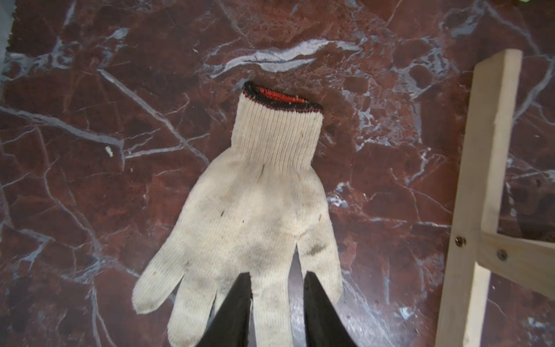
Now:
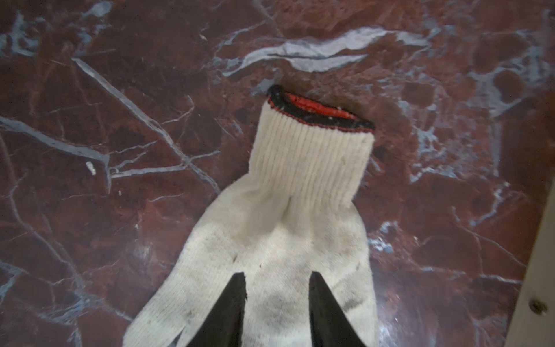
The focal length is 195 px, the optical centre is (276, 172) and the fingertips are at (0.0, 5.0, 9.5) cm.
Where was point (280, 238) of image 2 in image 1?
[258, 198]
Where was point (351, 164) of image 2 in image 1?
[307, 136]
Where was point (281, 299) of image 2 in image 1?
[261, 248]
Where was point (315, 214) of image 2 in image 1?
[283, 175]
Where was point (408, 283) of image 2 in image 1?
[362, 231]
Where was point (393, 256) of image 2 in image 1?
[348, 210]
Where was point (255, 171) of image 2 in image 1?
[236, 144]
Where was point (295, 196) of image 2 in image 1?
[267, 163]
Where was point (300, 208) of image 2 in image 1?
[271, 172]
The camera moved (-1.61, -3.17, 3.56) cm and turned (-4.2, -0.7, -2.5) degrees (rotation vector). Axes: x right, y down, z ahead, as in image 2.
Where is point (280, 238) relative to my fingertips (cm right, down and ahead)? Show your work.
In image 1: (258, 198)
Lens distortion: small
Corrected for the turn = (258, 198) rotated by (4.2, 0.7, 2.5) degrees = (260, 183)
Parallax in y = 183 − 238 = -55 px
Pixels from centre = 183 − 172 = 11 px
Depth = (focal length × move down − pixels from centre × move ahead) ÷ parallax = (195 × (-3.17) − 11 × 3.56) ÷ (-55) = (-618.15 − 39.16) ÷ (-55) = -657.31 ÷ (-55) = 12.0 cm
Right of the camera ≈ 0.3 cm
Down from the camera ≈ 3.8 cm
From the fingertips = (right, down, depth) − fingertips = (0.3, 3.8, 12.0) − (0.0, 5.0, 9.5) = (0.3, -1.2, 2.5) cm
Would the fingertips close on that exact spot? no
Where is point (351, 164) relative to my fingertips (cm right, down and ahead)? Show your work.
In image 1: (307, 136)
Lens distortion: small
Corrected for the turn = (307, 136) rotated by (4.2, 0.7, 2.5) degrees = (312, 122)
Parallax in y = 122 − 164 = -42 px
Pixels from centre = 122 − 172 = -50 px
Depth = (focal length × move down − pixels from centre × move ahead) ÷ parallax = (195 × (-3.17) − (-50) × 3.56) ÷ (-42) = (-618.15 − (-178)) ÷ (-42) = -440.15 ÷ (-42) = 10.5 cm
Right of the camera = (x − centre x) × depth ÷ focal length = (351 − 276) × 10.5 ÷ 195 = 4.0 cm
Down from the camera = (y − centre y) × depth ÷ focal length = (164 − 172) × 10.5 ÷ 195 = -0.4 cm
From the fingertips = (right, down, depth) − fingertips = (4.0, -0.4, 10.5) − (0.0, 5.0, 9.5) = (4.0, -5.4, 1.0) cm
Would the fingertips close on that exact spot? no
